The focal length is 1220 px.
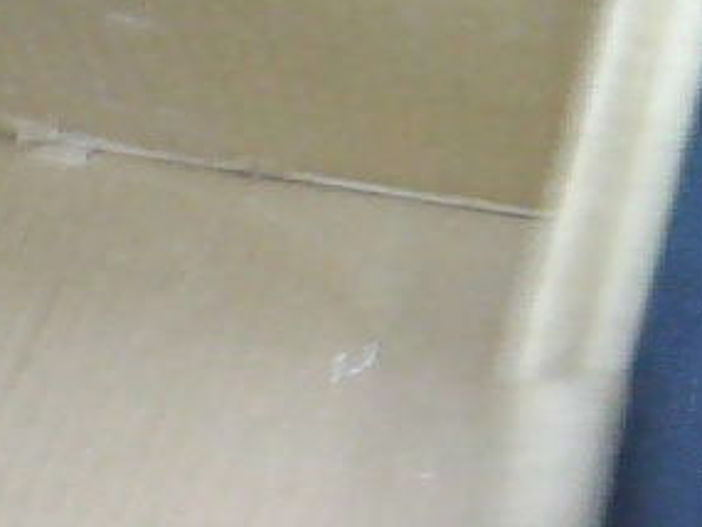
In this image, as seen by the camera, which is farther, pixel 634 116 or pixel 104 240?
pixel 104 240

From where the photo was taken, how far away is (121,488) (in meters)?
0.325

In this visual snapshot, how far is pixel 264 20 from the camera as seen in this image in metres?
0.305

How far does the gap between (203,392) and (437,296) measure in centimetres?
6.9

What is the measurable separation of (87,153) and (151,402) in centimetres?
8.5

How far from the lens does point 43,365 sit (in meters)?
0.348

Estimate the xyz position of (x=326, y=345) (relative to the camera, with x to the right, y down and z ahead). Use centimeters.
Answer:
(-0.7, 2.3, 33.6)

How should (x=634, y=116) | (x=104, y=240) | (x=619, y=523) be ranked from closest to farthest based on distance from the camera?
(x=634, y=116), (x=619, y=523), (x=104, y=240)

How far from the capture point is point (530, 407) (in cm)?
12.3

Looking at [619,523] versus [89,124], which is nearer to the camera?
[619,523]

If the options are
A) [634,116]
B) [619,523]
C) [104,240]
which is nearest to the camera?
[634,116]

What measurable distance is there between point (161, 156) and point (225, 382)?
0.253 feet

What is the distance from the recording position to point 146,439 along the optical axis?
33.2cm

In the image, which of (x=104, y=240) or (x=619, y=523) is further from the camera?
(x=104, y=240)

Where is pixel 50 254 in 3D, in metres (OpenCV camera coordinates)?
(-0.086, -0.002, 0.366)

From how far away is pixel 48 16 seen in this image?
32.6 cm

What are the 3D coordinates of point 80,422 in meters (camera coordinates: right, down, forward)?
(-0.073, 0.043, 0.337)

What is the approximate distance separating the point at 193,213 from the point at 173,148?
2.0 cm

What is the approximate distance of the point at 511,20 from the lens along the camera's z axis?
0.921ft

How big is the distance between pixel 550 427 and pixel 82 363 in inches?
9.59

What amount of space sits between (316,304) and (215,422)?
0.043m

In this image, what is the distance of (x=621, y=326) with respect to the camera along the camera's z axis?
0.123 metres

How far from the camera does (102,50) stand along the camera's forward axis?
0.334 meters
